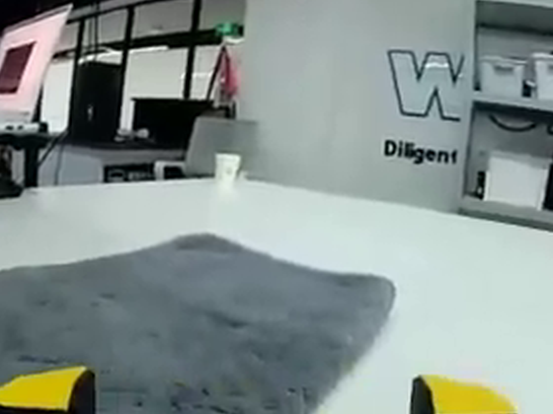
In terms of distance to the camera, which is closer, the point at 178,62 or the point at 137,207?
the point at 137,207

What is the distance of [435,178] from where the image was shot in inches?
120.27

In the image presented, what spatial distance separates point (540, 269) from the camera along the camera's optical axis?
0.546 metres

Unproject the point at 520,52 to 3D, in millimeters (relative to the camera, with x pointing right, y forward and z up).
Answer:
(1805, 2498, 1084)

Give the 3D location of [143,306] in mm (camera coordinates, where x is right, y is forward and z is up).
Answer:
(-96, 288, -74)

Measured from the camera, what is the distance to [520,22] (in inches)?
90.53

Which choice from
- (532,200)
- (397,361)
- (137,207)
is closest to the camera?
(397,361)

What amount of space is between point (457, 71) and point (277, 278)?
3.118 metres

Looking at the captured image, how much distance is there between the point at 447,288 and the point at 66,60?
6.031m

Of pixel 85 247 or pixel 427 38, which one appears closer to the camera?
pixel 85 247

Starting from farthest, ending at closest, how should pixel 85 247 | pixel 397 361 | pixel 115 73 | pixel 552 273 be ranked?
pixel 115 73
pixel 552 273
pixel 85 247
pixel 397 361

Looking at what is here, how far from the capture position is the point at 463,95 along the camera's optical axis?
2924 mm

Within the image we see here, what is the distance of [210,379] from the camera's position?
0.198 meters

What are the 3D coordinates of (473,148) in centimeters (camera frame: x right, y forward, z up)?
(147.1, 283.4, 41.3)

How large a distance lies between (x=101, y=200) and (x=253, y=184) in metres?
0.598

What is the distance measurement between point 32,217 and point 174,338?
0.408 m

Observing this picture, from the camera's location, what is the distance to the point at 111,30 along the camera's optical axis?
191.33 inches

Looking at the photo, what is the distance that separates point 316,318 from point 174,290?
0.385 feet

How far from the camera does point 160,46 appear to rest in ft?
15.124

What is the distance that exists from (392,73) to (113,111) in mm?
2212

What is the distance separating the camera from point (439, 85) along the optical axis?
9.814ft

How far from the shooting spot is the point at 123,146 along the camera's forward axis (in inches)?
106.36

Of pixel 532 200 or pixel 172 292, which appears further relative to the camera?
pixel 532 200
